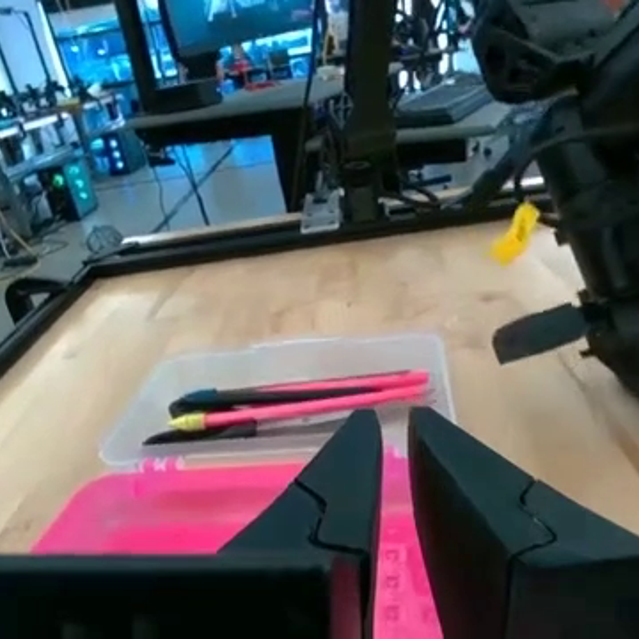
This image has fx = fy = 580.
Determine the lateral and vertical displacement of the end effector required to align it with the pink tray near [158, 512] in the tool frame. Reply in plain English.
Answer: Lining the jaws up with the pink tray requires a translation of 0.110 metres left and 0.154 metres down.
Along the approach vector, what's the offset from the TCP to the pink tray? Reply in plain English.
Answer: The axial distance from the jaws to the pink tray is 0.171 metres.
